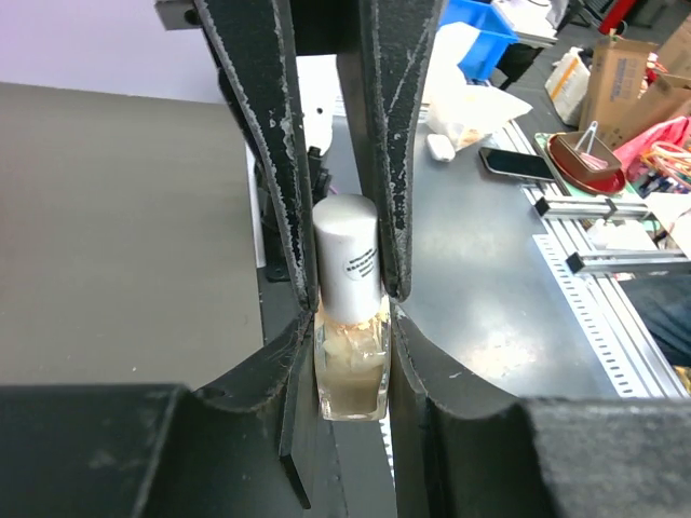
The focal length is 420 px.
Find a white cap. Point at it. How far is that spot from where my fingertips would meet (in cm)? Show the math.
Where the fingertips would meet: at (353, 314), depth ~ 14.9 cm
White cap: at (343, 218), depth ~ 9.4 cm
Forward = object depth - fingertip depth = 9.4 - 14.9 = -5.5 cm
Right of the fingertips ~ -0.3 cm
Down from the fingertips ~ -2.8 cm
Total distance = sqrt(forward**2 + right**2 + down**2) = sqrt((-5.5)**2 + (-0.3)**2 + (-2.8)**2) = 6.2 cm
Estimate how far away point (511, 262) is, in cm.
67.0
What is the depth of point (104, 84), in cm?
65.6
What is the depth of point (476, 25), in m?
1.03
